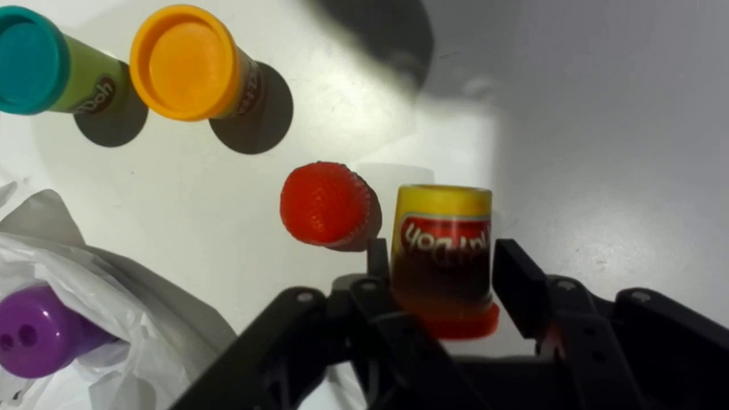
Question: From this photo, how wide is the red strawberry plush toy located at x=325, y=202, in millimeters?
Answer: 43 millimeters.

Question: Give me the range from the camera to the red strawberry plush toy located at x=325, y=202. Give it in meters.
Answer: 0.188 meters.

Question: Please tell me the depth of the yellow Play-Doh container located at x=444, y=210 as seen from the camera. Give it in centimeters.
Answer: 14.8 centimeters.

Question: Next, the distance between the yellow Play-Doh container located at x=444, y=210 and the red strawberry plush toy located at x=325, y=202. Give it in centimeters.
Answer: 6.1 centimeters.

